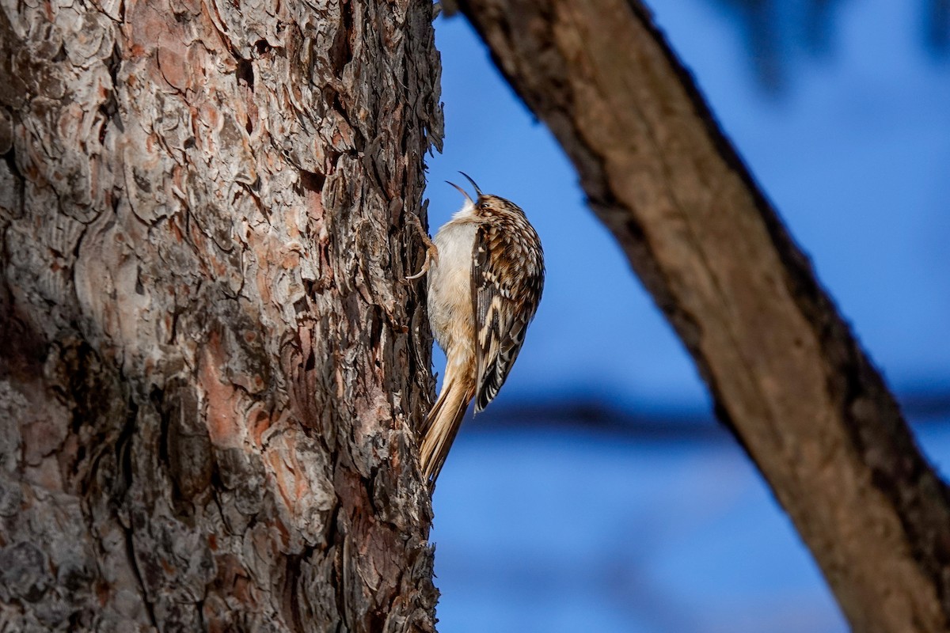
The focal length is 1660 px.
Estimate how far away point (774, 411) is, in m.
0.31
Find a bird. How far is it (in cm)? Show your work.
Pixel: (478, 308)
Edge pixels: (432, 488), (500, 198)
Size in pixels = √((500 − 432)² + (488 − 198)²) = 298 px
True size ≈ 10.5 cm
Distance = focal length × true size / size in pixels = 1660 × 10.5 / 298 = 58.5 cm
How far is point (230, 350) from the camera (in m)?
0.39
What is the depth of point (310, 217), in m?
0.41
